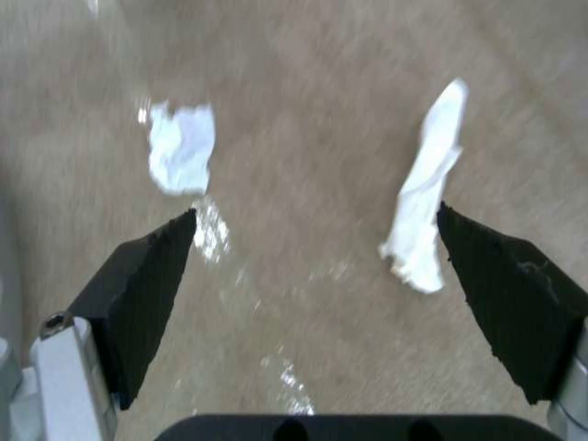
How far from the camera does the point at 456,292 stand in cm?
41.4

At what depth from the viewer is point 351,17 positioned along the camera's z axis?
1.696ft

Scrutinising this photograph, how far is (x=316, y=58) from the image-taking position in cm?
48.3

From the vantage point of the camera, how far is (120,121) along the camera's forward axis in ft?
1.356

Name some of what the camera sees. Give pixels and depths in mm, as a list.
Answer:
- rolled tissue [425,202]: 364 mm

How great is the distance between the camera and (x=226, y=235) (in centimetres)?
39.1

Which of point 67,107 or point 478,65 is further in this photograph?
point 478,65

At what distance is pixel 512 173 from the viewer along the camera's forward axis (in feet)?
1.583

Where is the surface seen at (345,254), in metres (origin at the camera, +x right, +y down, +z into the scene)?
(0.068, 0.034, 0.407)

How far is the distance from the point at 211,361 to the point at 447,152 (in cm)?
35.4

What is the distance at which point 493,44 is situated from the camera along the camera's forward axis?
1.809ft

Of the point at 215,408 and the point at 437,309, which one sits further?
the point at 437,309

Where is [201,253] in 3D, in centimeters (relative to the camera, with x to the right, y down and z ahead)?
(-12.1, 3.2, 37.9)

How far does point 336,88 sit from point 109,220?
356 mm

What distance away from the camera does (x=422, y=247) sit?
1.150 feet

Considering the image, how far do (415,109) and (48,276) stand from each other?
543mm

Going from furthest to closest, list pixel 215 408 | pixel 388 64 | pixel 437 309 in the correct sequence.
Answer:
1. pixel 388 64
2. pixel 437 309
3. pixel 215 408

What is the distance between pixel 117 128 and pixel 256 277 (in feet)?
0.823
